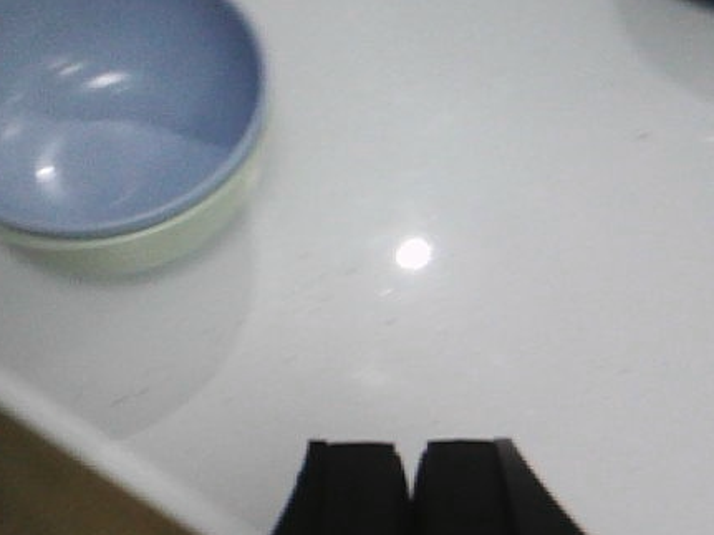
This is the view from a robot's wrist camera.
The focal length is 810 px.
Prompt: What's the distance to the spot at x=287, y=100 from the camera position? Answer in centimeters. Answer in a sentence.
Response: The z-distance from the camera to the spot at x=287, y=100 is 42.9 centimeters.

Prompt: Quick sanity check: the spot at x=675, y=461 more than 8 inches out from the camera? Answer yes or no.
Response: Yes.

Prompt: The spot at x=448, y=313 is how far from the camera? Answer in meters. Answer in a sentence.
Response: The spot at x=448, y=313 appears at a camera distance of 0.362 meters.

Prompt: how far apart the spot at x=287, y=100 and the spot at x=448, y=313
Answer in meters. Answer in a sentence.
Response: The spot at x=287, y=100 and the spot at x=448, y=313 sit about 0.149 meters from each other.

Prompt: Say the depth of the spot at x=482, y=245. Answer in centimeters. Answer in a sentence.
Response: From the viewpoint of this photo, the spot at x=482, y=245 is 38.1 centimeters away.

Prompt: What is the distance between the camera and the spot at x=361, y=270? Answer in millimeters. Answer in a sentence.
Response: The spot at x=361, y=270 lies at roughly 373 millimeters from the camera.

